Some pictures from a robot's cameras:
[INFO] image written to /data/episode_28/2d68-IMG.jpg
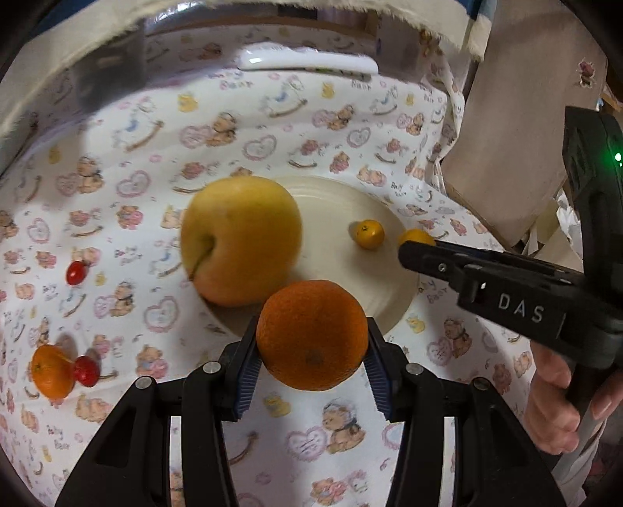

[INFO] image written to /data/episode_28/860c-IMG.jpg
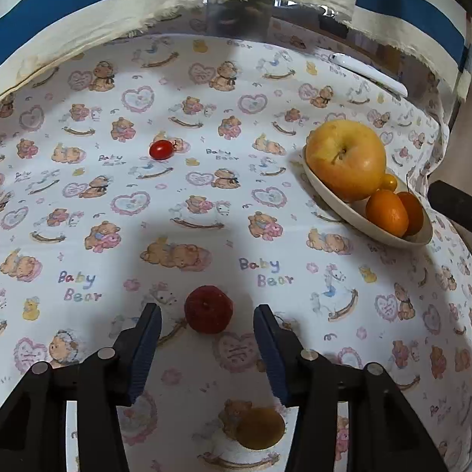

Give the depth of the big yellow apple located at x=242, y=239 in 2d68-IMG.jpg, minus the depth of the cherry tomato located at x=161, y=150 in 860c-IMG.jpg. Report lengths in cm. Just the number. -11.4
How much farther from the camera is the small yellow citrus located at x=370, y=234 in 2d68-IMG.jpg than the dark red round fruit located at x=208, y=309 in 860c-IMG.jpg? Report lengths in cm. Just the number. 9.2
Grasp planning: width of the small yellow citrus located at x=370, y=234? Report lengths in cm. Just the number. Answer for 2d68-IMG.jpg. 2.9
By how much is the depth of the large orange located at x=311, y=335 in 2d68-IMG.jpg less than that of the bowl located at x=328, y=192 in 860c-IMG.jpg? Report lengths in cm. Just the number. 9.8
